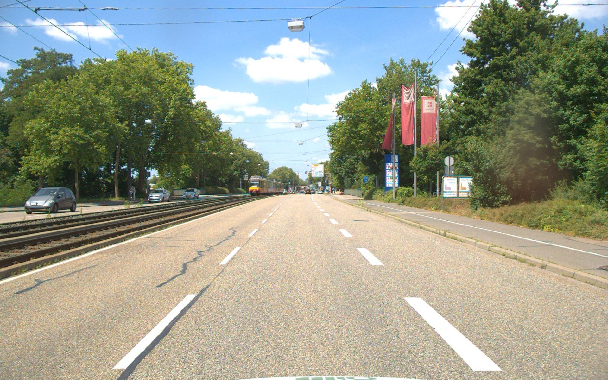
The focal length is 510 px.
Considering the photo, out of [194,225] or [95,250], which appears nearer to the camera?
[95,250]

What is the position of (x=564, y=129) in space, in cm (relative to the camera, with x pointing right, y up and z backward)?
(1200, 257, -2402)

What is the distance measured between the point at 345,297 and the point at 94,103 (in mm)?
47464

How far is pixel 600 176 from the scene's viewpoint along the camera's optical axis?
637 inches

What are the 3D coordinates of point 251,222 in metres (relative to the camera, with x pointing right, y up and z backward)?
(-2.41, -1.45, -21.66)

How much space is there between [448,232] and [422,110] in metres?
28.9

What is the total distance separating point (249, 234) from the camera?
1625 centimetres

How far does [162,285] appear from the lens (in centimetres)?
777

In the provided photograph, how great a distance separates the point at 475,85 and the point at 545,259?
2937 cm

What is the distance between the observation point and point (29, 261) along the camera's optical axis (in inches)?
431

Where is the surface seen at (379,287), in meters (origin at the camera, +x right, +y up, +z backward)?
(1.05, -1.43, -7.61)

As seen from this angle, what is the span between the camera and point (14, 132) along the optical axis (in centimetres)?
5416

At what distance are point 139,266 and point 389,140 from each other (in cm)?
3997

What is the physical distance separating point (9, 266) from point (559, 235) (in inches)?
533

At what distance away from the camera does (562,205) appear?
1619cm

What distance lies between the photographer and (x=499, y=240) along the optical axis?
13720mm

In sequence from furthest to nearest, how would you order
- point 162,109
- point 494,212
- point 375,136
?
point 162,109 → point 375,136 → point 494,212

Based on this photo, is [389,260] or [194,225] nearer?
[389,260]

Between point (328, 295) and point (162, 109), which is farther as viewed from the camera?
point (162, 109)

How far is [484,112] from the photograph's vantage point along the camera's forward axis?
3410 cm

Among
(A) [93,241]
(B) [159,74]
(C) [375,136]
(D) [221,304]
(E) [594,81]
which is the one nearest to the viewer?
(D) [221,304]

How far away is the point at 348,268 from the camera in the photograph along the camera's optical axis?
9.76m

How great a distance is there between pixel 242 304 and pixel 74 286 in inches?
117
